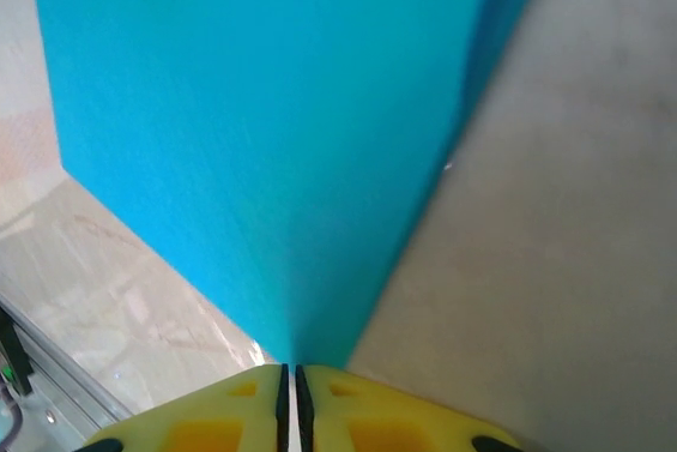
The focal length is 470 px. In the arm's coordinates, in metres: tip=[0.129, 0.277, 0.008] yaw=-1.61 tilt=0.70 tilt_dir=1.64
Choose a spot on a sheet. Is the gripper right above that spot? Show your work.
Sheet: pixel (270, 126)
Going straight down, the gripper lands at: (303, 380)
Offset right in the picture ≈ -0.006 m
Offset up in the picture ≈ 0.052 m
Picture right, in the arm's axes = (cos(yaw), sin(yaw)) = (cos(-1.61), sin(-1.61)) = (-0.039, -0.999)
Picture up, in the arm's axes = (-sin(yaw), cos(yaw)) = (0.999, -0.039)
Move = offset right × picture right + offset up × picture up = -0.006 × (-0.039, -0.999) + 0.052 × (0.999, -0.039) = (0.052, 0.004) m
New position = tip + move = (0.129, 0.277) + (0.052, 0.004) = (0.181, 0.281) m
Distance to move = √(0.052² + 0.004²) = 0.052 m
Lined up (within 0.02 m)? 0.052 ≥ 0.02, so no
